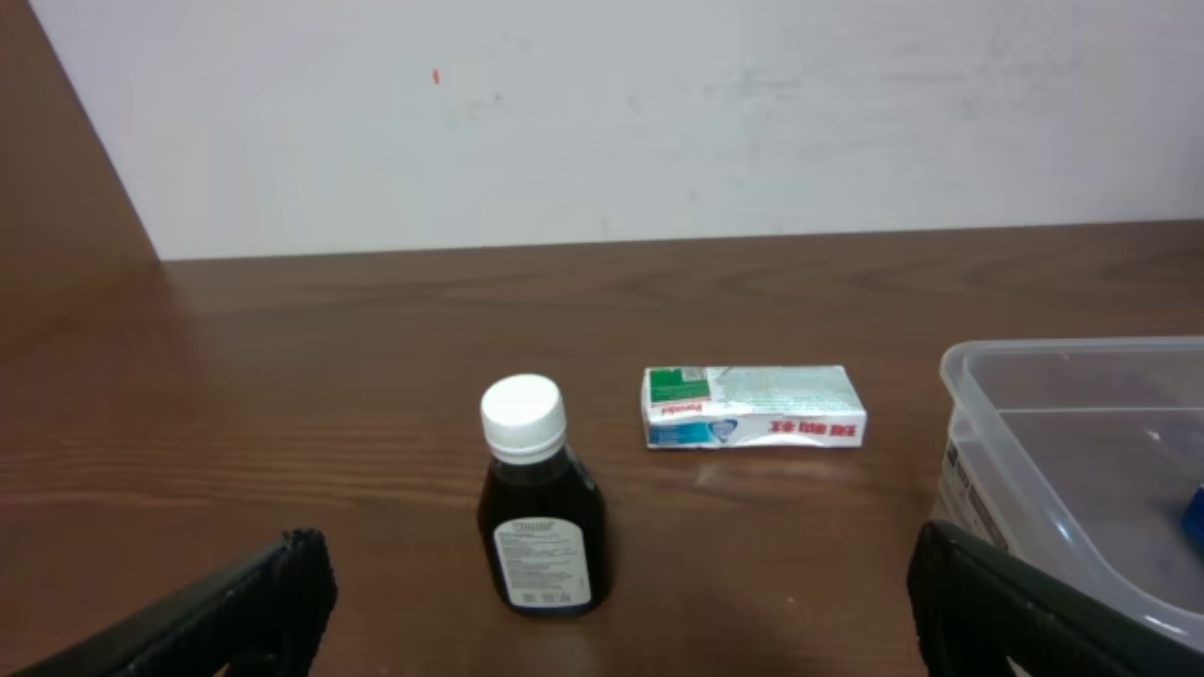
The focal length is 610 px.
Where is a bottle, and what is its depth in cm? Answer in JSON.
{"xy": [540, 508], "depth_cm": 23.2}
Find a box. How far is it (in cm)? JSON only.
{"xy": [712, 407], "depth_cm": 33.5}
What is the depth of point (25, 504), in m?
0.354
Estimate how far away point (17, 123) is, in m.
0.522
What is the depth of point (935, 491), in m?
0.311
